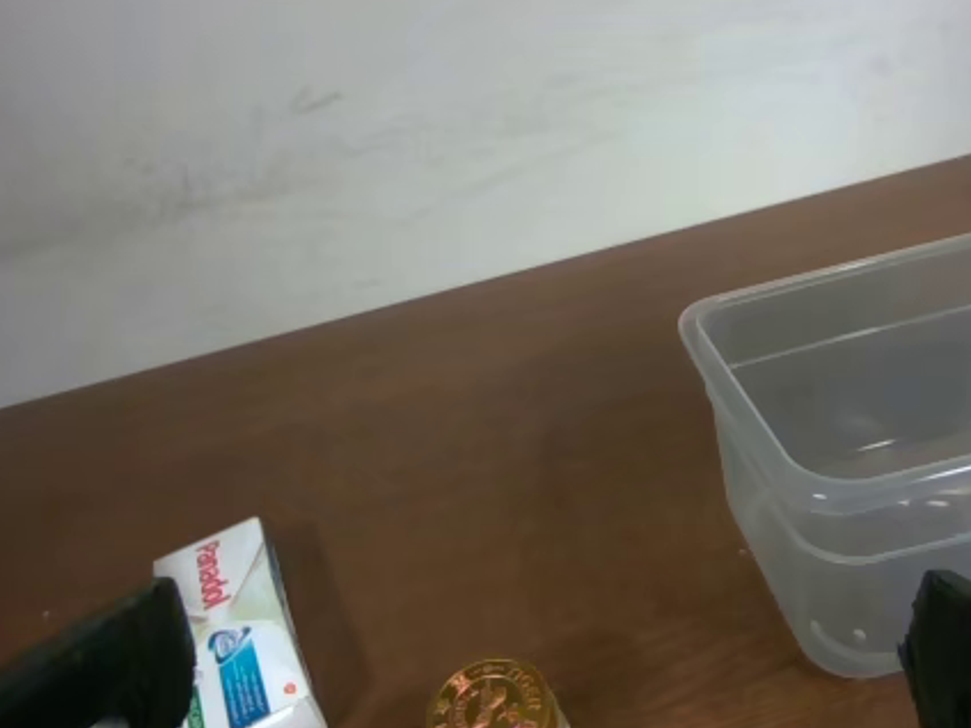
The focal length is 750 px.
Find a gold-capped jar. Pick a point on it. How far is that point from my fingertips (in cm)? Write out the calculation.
Where the fingertips would meet: at (549, 615), depth ≈ 9.5 cm
Gold-capped jar: at (495, 719), depth ≈ 21.8 cm
Ahead = object depth - fingertip depth = 21.8 - 9.5 = 12.3 cm
Right of the fingertips ≈ -1.7 cm
Down from the fingertips ≈ 7.5 cm
Straight-line distance = √(ahead² + right² + down²) = √(12.3² + (-1.7)² + 7.5²) = 14.5 cm
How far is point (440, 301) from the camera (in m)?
0.614
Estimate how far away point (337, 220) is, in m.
0.591
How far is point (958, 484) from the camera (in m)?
0.207
